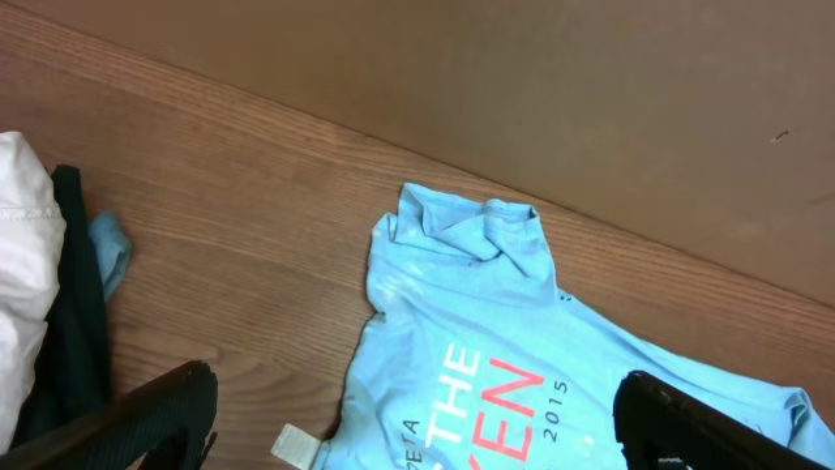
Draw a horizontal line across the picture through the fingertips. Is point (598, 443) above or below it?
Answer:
below
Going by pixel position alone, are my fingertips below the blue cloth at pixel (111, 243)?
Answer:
yes
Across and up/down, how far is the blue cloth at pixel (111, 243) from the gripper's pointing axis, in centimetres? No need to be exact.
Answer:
left 25 / down 8
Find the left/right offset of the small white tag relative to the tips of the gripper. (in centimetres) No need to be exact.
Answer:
left 11
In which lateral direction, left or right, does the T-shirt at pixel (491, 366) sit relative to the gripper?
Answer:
right
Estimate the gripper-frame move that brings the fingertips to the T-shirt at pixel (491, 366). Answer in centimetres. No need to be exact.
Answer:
right 7 / down 23 / forward 25
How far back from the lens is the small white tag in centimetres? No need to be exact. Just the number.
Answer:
36
